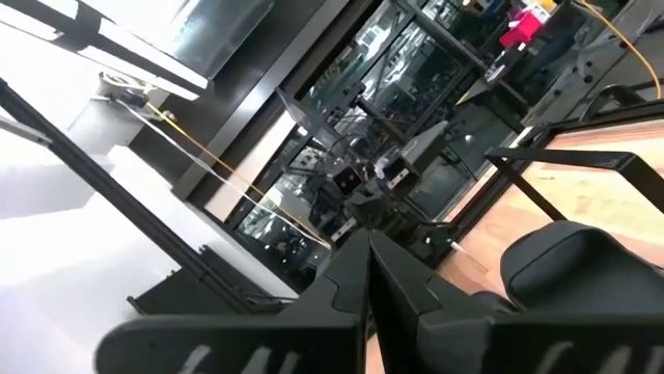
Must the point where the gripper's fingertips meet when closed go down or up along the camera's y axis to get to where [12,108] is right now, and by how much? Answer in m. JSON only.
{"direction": "up", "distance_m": 0.189}

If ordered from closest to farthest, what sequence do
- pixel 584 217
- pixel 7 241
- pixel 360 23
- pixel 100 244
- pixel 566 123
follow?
pixel 584 217 → pixel 566 123 → pixel 7 241 → pixel 100 244 → pixel 360 23

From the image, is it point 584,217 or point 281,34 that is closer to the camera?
point 584,217

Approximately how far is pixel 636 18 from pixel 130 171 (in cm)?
527.9

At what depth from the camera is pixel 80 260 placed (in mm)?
3065

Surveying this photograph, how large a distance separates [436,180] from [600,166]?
3748 millimetres

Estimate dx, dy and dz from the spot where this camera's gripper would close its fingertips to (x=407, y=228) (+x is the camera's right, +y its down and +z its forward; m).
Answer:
(0.138, 0.069, 0.620)

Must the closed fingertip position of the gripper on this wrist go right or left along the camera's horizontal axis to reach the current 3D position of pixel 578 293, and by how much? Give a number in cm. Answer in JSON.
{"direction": "right", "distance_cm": 18.1}

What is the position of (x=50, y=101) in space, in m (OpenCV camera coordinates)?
(-2.247, -0.670, 2.603)

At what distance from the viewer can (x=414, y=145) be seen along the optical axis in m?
1.308

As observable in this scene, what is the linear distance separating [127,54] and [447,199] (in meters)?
3.166

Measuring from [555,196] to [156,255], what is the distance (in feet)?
12.753

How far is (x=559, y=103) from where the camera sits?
3.269 metres

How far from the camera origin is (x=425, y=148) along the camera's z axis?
1120 millimetres

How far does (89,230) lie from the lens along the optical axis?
3342 millimetres

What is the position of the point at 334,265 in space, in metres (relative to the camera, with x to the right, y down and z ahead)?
(-0.001, 0.018, 0.080)

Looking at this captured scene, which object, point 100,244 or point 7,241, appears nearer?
point 7,241

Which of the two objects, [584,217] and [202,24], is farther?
[202,24]

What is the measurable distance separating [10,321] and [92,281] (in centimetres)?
59.7

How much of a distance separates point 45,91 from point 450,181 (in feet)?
12.305

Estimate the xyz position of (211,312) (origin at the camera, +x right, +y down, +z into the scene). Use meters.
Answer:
(-1.202, 1.177, 3.172)

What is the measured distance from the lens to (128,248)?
345.2cm

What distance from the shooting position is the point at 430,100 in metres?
3.857

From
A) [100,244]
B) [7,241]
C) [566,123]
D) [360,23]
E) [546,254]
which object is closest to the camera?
[546,254]

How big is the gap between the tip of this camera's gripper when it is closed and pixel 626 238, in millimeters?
397

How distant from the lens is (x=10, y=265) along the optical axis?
106.42 inches

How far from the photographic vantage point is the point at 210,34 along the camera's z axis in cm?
319.5
